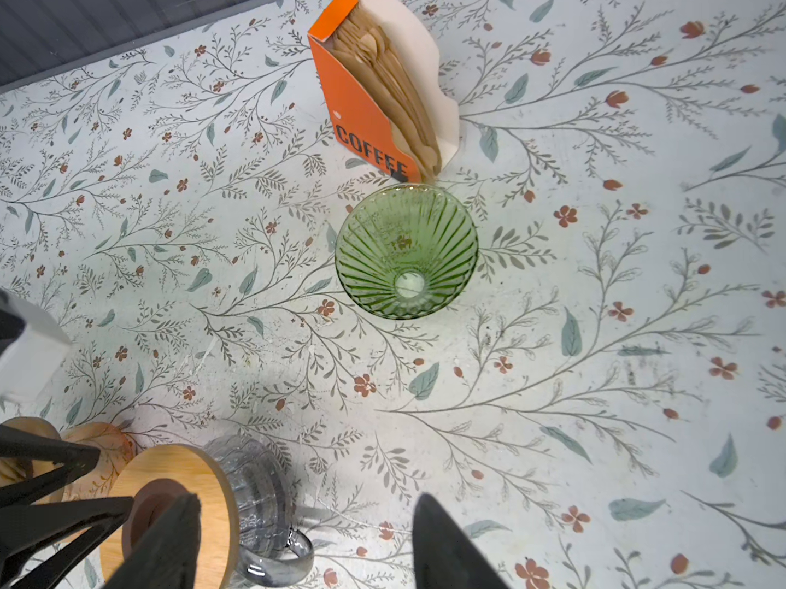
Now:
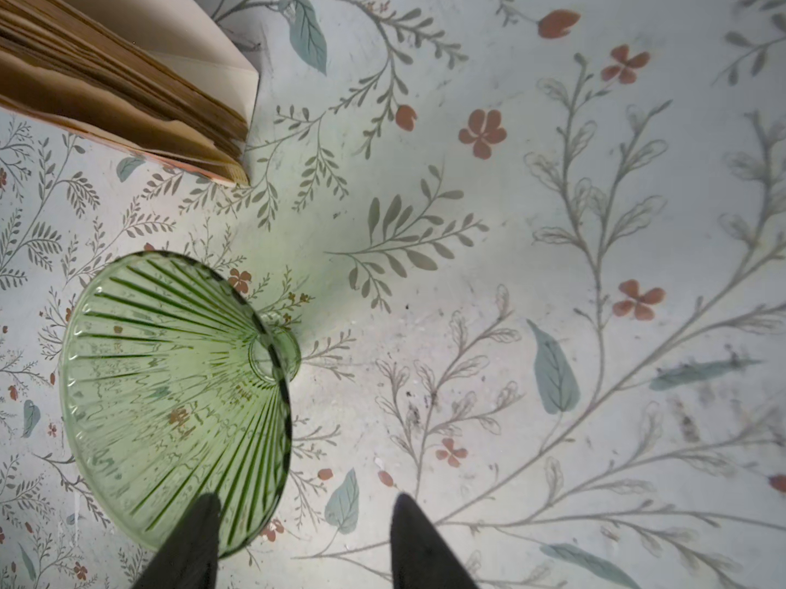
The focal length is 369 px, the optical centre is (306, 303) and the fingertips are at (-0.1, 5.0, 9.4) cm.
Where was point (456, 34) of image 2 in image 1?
[565, 171]
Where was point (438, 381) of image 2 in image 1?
[507, 324]
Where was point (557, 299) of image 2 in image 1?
[582, 300]
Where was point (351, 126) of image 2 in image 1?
[499, 190]
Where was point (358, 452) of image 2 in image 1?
[445, 353]
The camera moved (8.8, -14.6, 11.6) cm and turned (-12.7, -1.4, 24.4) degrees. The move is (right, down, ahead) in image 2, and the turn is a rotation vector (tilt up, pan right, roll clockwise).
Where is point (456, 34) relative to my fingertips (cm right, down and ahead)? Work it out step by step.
Same point in image 1: (565, 171)
Lens distortion: small
With the camera's turn undone = (565, 171) rotated by (12.7, 1.4, -24.4) degrees = (509, -53)
Shift in y = -53 - 34 = -87 px
Pixels from centre = -53 - 303 = -356 px
Depth = (focal length * move down - pixels from centre * move ahead) / shift = (369 * (-14.6) - (-356) * 11.6) / (-87) = (-5387.4 - (-4129.6)) / (-87) = -1257.8 / (-87) = 14.5 cm
Right of the camera ≈ 6.0 cm
Down from the camera ≈ -10.0 cm
From the fingertips = (right, down, depth) - fingertips = (6.0, -10.0, 14.5) - (-0.1, 5.0, 9.4) = (6.1, -15.0, 5.1) cm
Between the fingers? no
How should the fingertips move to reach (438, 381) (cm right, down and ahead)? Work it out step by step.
Same point in image 1: (507, 324)
Lens distortion: small
With the camera's turn undone = (507, 324) rotated by (12.7, 1.4, -24.4) degrees = (499, 152)
Shift in y = 152 - 381 = -229 px
Pixels from centre = 152 - 303 = -151 px
Depth = (focal length * move down - pixels from centre * move ahead) / shift = (369 * (-14.6) - (-151) * 11.6) / (-229) = (-5387.4 - (-1751.6)) / (-229) = -3635.8 / (-229) = 15.9 cm
Right of the camera ≈ 5.7 cm
Down from the camera ≈ 3.1 cm
From the fingertips = (right, down, depth) - fingertips = (5.7, 3.1, 15.9) - (-0.1, 5.0, 9.4) = (5.8, -1.9, 6.5) cm
Between the fingers? no
